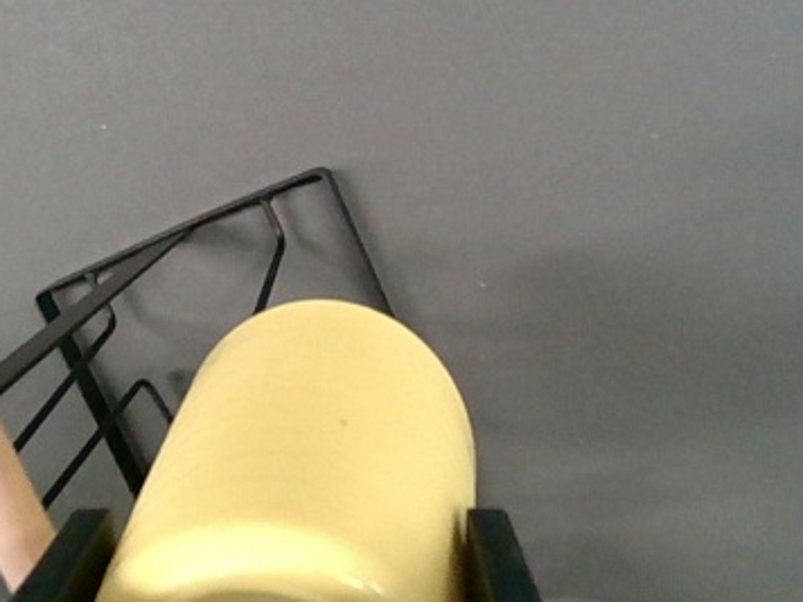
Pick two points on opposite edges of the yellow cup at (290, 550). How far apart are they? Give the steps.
True size ≈ 5.3 cm
Endpoints: (122, 538), (457, 562)
Size in the image = √((457 - 122)² + (562 - 538)²) = 336 px
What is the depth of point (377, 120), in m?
0.335
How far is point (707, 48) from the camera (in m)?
0.316
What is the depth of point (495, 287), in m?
0.345
